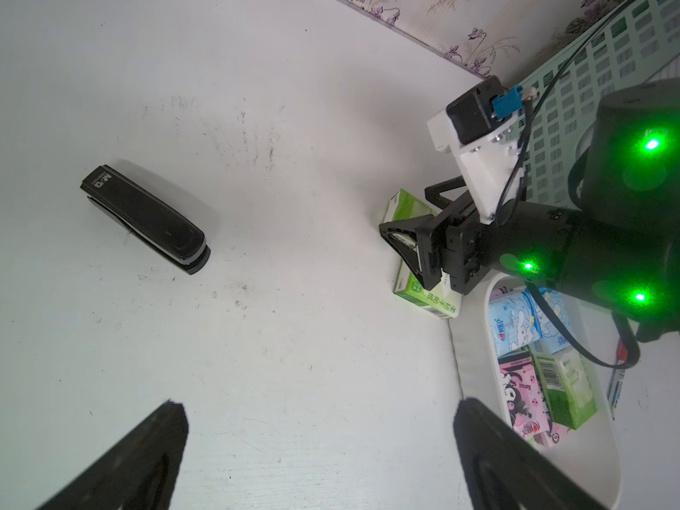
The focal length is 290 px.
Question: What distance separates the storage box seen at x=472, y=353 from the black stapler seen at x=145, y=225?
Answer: 34.4 cm.

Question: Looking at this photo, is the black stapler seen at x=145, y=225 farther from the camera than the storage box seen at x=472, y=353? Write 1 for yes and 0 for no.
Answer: 0

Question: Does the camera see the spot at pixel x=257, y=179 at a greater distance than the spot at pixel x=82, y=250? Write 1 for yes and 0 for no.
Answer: 1

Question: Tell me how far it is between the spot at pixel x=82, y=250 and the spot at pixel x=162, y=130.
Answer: 12.8 cm.

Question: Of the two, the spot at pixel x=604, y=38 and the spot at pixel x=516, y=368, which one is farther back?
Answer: The spot at pixel x=604, y=38.

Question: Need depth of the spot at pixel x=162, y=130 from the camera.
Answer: 27.1 cm.

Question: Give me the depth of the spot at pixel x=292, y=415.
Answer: 26.8 cm.

